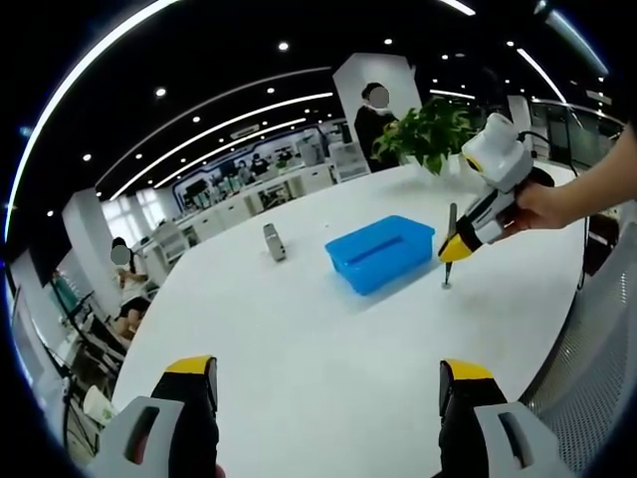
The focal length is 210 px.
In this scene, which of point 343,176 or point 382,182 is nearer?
point 382,182

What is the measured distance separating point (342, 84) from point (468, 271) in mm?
4052

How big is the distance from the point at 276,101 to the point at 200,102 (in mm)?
1933

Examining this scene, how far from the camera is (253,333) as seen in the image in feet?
1.02

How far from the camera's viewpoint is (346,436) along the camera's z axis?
0.15 m

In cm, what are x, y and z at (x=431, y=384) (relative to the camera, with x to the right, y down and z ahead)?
(10.3, 12.8, 16.8)

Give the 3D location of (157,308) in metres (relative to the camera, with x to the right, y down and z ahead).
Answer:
(-0.546, 0.155, 0.486)

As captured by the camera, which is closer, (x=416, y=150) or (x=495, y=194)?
(x=495, y=194)

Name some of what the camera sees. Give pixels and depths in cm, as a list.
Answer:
- tweezers (447, 270): 27.0 cm

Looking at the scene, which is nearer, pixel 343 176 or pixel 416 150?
pixel 416 150

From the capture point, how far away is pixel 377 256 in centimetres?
39.2

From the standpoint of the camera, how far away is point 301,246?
1.782 feet

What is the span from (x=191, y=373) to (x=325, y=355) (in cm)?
19.4

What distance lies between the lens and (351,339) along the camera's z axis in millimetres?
254

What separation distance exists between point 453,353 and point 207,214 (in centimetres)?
284.0

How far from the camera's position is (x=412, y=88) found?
8.073 ft

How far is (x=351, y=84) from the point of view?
262.6 cm

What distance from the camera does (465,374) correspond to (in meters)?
0.07
